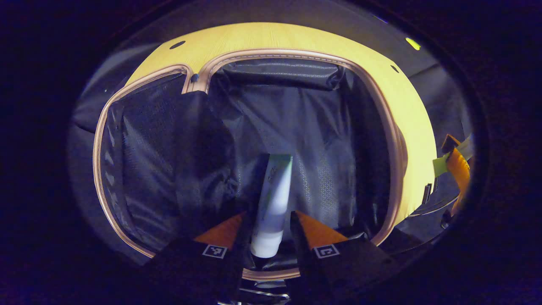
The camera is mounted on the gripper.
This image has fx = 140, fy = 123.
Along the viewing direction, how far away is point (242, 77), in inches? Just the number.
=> 5.8
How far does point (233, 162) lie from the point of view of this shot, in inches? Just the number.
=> 6.3
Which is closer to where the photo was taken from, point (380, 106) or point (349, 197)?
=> point (380, 106)
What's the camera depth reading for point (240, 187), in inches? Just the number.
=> 6.2
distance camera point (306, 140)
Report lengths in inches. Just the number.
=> 6.6
